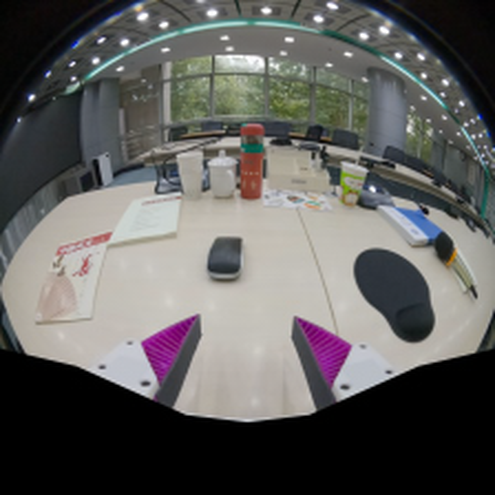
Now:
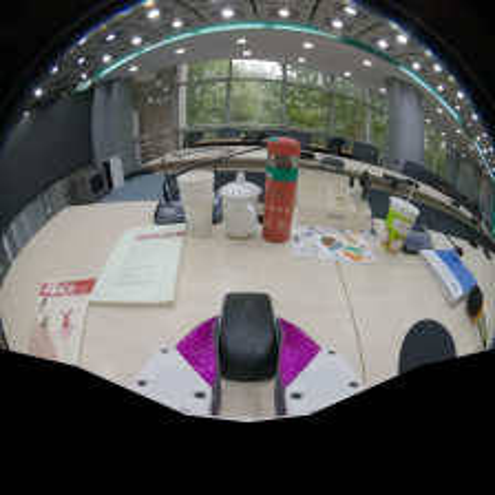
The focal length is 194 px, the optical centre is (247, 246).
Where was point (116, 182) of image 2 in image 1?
[104, 179]
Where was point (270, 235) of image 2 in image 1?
[246, 193]
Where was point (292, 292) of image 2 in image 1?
[261, 225]
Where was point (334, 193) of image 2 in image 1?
[299, 164]
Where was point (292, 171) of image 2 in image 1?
[259, 145]
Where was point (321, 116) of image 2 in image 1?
[304, 106]
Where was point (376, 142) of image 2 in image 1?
[360, 130]
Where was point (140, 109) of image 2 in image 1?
[125, 107]
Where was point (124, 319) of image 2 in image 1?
[138, 249]
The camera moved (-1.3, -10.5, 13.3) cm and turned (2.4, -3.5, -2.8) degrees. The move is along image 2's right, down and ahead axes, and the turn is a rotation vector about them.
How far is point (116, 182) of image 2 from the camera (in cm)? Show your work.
In image 1: (104, 179)
Lens distortion: too large to triangulate
Estimated depth ≈ 343.9 cm
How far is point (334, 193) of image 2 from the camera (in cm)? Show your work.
In image 1: (299, 164)
Lens distortion: too large to triangulate
Estimated depth ≈ 50.6 cm
